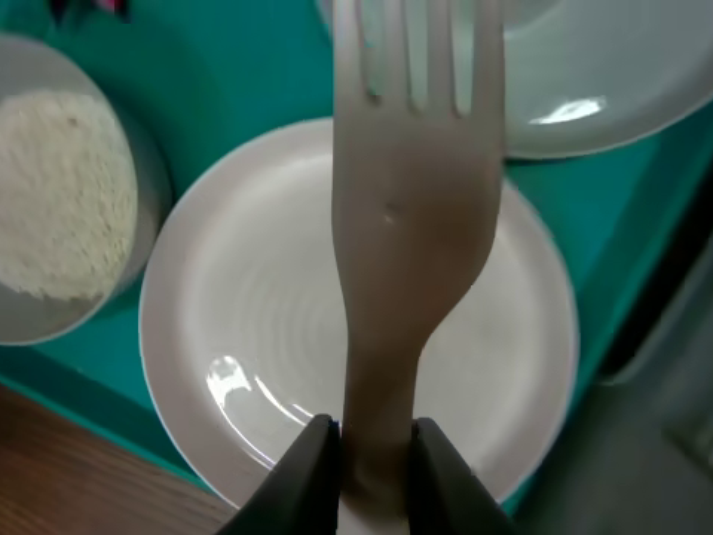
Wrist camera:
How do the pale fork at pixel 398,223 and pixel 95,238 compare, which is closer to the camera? The pale fork at pixel 398,223.
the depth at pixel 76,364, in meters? About 0.247 m.
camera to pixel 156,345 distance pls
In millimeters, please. About 219 mm.
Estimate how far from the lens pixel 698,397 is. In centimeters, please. About 14.5 cm.
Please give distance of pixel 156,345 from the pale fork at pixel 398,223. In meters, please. About 0.167 m.
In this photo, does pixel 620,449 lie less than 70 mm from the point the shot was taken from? No.
